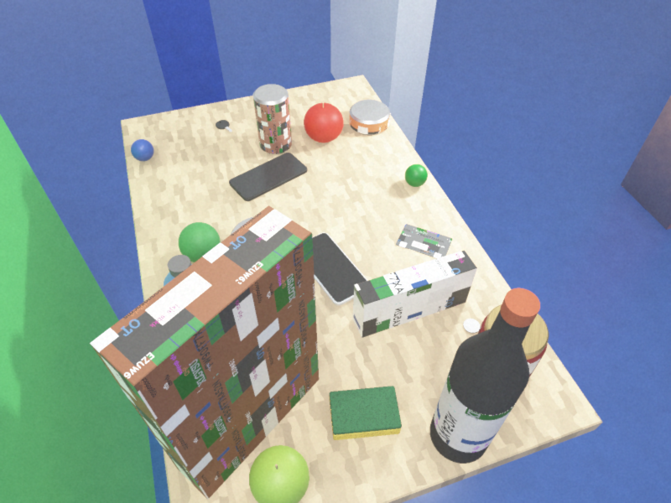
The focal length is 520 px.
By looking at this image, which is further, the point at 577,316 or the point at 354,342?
the point at 577,316

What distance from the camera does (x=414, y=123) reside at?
7.747 feet

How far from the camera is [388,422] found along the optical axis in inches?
26.22

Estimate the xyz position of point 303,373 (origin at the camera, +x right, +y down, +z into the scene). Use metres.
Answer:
(-0.041, 0.156, 0.669)

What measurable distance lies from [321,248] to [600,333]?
1.398m

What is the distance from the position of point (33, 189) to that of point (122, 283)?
0.908 m

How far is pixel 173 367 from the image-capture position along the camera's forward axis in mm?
426

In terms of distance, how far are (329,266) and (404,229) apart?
159mm

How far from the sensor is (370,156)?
1044 mm

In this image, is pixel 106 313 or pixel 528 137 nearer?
pixel 106 313

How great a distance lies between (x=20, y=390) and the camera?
81.0 cm

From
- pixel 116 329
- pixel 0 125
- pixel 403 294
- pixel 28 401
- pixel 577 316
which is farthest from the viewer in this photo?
pixel 577 316

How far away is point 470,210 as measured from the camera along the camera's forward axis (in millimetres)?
2238

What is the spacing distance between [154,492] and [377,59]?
5.980 ft

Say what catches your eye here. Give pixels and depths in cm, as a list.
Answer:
- box (222, 348): 47.4 cm
- phone (335, 270): 84.7 cm
- bottle (484, 381): 51.1 cm
- ball (142, 150): 100.1 cm

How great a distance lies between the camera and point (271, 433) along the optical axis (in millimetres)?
682

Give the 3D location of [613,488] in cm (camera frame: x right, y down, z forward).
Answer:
(80.4, 68.5, 151.3)

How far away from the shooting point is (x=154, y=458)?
156.3cm
